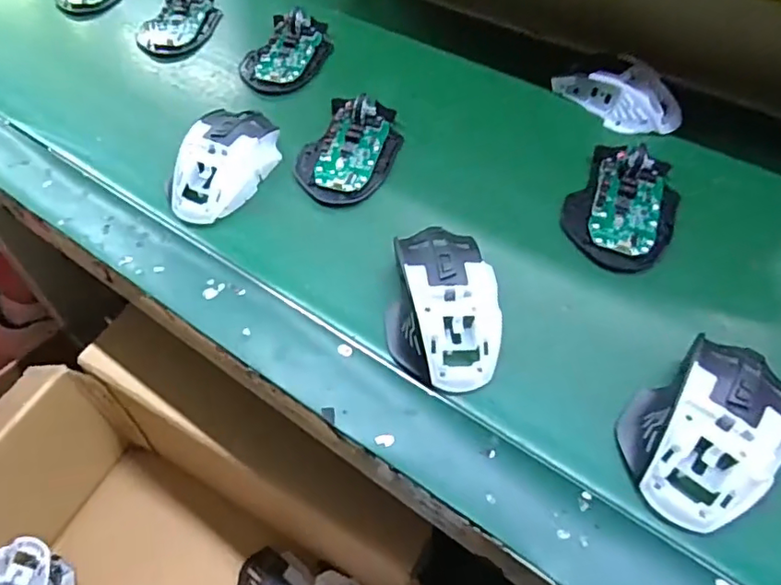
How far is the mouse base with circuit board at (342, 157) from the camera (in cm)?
47.1
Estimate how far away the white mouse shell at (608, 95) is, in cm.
49.6
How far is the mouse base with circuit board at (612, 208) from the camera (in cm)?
42.2
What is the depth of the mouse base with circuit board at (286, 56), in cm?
55.9
